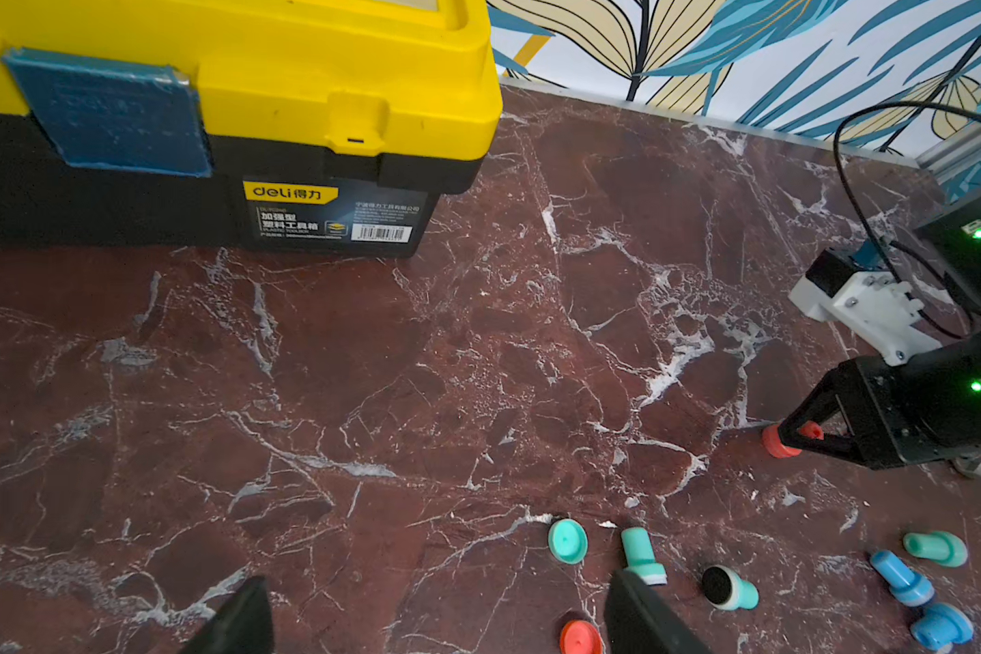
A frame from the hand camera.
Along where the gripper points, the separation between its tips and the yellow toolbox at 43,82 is 14 cm.
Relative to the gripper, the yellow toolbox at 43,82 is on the left.
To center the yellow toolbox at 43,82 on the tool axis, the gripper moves 16 cm to the left and 9 cm up.
